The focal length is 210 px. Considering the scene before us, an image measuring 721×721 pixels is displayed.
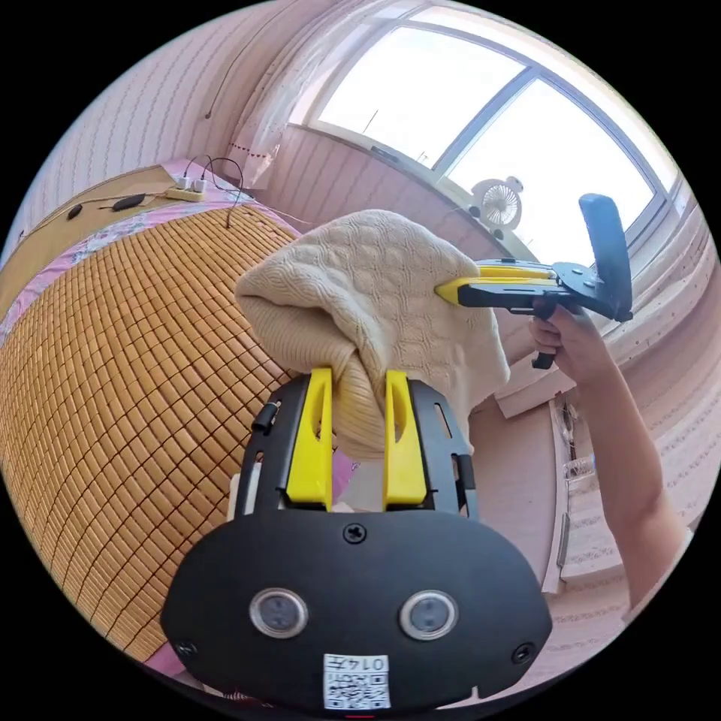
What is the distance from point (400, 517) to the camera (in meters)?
0.050

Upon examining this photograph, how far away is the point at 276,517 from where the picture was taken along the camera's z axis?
0.157ft
